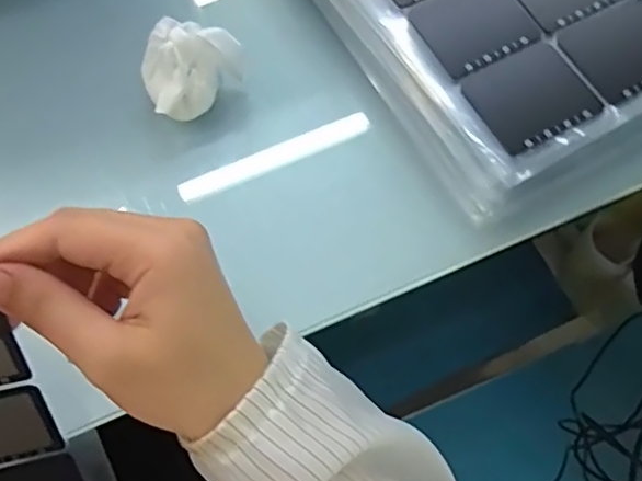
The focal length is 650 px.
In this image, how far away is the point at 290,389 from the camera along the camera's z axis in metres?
0.26

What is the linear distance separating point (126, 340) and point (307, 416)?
74 mm

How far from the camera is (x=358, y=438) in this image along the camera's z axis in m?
0.26

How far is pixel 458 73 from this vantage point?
33.1 centimetres

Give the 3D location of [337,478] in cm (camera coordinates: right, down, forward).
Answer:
(0.7, 9.3, 25.7)

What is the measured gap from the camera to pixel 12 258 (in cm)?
23.9

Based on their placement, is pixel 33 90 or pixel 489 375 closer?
pixel 33 90

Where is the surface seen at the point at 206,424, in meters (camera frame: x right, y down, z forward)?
(-0.041, 0.066, 0.238)

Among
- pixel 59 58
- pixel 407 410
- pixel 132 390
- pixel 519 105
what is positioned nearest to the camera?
pixel 132 390

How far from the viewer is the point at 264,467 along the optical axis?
0.787 ft

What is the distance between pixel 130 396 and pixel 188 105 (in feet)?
0.65

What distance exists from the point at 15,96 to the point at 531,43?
401 millimetres

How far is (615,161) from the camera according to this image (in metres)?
0.35

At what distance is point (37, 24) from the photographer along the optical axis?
18.70 inches

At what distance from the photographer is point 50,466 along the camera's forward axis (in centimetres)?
31.7

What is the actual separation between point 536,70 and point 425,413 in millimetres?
697

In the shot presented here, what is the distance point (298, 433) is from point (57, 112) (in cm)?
42.7

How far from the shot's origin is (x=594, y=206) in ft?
1.16

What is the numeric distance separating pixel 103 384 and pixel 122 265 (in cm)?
4.2

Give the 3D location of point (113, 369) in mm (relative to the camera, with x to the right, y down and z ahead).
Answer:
(-72, 45, 228)

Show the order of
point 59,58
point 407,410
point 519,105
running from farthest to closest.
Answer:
point 407,410 → point 59,58 → point 519,105

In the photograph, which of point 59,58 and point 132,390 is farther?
point 59,58

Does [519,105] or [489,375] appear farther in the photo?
[489,375]
